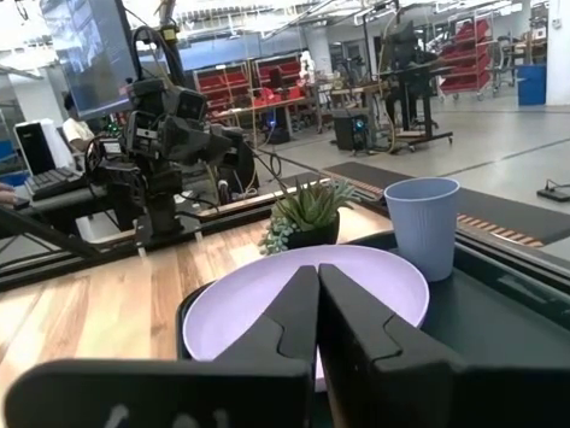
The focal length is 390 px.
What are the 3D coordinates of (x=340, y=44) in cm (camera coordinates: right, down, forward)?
(71.5, -220.4, 507.6)

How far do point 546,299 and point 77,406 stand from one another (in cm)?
42.0

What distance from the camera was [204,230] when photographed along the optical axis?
2.553 ft

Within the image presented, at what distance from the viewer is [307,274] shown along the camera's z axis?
0.321 feet

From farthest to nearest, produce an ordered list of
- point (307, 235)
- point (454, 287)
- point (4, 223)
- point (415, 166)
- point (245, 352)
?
point (415, 166) → point (4, 223) → point (307, 235) → point (454, 287) → point (245, 352)

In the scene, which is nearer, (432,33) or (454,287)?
(454,287)

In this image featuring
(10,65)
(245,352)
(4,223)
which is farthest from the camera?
(10,65)

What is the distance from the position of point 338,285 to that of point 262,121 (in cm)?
501.0

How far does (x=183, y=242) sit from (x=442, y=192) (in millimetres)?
490

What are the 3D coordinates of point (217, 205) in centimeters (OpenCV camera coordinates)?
(-14.2, -1.8, 81.8)

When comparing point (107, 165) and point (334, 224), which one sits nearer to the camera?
point (334, 224)

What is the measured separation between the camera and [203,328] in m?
0.408

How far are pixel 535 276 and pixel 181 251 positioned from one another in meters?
0.547

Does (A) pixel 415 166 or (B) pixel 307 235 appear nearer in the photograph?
(B) pixel 307 235

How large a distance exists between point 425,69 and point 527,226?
2413 millimetres

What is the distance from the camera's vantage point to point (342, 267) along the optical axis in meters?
0.480

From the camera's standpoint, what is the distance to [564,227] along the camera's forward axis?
2252mm

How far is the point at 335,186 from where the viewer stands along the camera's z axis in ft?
1.950

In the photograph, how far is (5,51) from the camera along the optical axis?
4169 millimetres

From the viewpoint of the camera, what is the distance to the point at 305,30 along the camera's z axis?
16.586ft

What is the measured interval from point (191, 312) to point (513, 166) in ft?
11.617

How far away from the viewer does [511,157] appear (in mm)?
3539

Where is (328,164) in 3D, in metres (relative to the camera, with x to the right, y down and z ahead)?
(0.446, -0.513, 4.078)
